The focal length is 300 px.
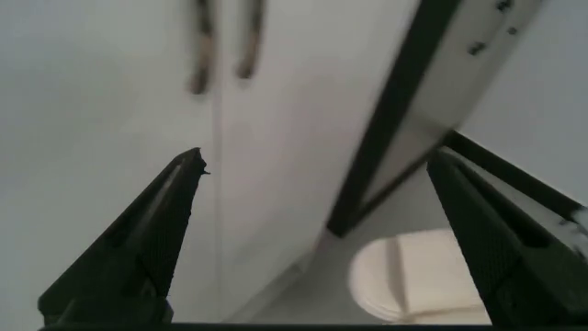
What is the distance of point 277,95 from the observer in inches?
11.57

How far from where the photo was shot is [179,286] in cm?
31.8

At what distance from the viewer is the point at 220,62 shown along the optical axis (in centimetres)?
23.1

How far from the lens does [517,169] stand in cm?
121.4

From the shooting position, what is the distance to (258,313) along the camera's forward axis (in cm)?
66.2

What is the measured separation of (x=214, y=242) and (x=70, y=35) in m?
0.228

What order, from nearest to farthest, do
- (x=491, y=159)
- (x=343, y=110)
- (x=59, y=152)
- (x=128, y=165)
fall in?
1. (x=59, y=152)
2. (x=128, y=165)
3. (x=343, y=110)
4. (x=491, y=159)

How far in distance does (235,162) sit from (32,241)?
16.0cm

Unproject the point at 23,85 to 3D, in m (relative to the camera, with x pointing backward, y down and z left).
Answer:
(-0.151, -0.043, 0.134)

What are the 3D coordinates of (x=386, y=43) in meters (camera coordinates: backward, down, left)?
(-0.403, -0.171, -0.131)

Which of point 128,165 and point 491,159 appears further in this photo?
point 491,159

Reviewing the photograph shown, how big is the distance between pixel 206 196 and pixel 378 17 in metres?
0.293

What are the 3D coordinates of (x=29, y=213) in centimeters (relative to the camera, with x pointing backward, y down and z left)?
(-17.9, 2.6, 15.5)

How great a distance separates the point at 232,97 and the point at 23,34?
13.7 centimetres

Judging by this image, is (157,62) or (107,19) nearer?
(107,19)

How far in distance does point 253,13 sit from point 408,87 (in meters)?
0.407

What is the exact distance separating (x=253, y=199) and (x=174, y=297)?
0.431 feet

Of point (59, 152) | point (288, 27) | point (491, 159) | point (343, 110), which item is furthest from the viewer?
point (491, 159)

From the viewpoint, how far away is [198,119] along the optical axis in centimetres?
23.9

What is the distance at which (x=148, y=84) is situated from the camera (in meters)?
0.196

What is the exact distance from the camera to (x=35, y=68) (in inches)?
5.96

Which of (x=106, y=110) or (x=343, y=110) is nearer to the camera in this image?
(x=106, y=110)

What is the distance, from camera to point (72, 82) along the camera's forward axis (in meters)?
0.165
